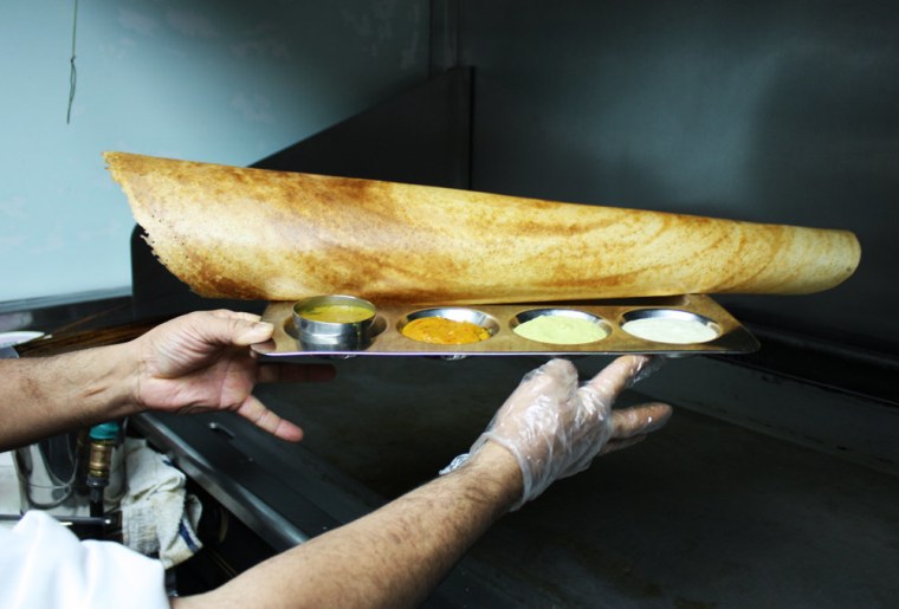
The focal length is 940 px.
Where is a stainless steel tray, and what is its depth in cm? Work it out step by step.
Position in the image: (512, 341)
Edge pixels: (253, 348), (743, 326)
Span in the image = √((743 - 253)² + (348 - 326)²) = 490 px
Real span ≈ 34.8 cm
Depth = focal length × real span / span in the image = 940 × 34.8 / 490 = 66.8 cm
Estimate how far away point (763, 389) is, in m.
0.945
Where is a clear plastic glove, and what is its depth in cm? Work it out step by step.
Position in the image: (570, 419)
Edge pixels: (450, 466), (660, 362)
Span in the image = √((660 - 450)² + (466 - 362)²) = 234 px
Real span ≈ 15.7 cm
Depth = focal length × real span / span in the image = 940 × 15.7 / 234 = 63.1 cm
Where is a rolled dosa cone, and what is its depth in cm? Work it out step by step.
Position in the image: (448, 241)
Edge pixels: (135, 218), (857, 265)
Span in the image = √((857 - 135)² + (265 - 218)²) = 724 px
Real span ≈ 55.3 cm
Depth = focal length × real span / span in the image = 940 × 55.3 / 724 = 71.8 cm
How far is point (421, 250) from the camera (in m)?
0.715
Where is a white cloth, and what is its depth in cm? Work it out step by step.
Position in the image: (157, 507)
Edge pixels: (136, 439), (175, 564)
Span in the image = √((175 - 136)² + (564 - 439)²) = 131 px
Real span ≈ 11.6 cm
Depth = focal length × real span / span in the image = 940 × 11.6 / 131 = 83.2 cm
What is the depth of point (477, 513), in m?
0.547
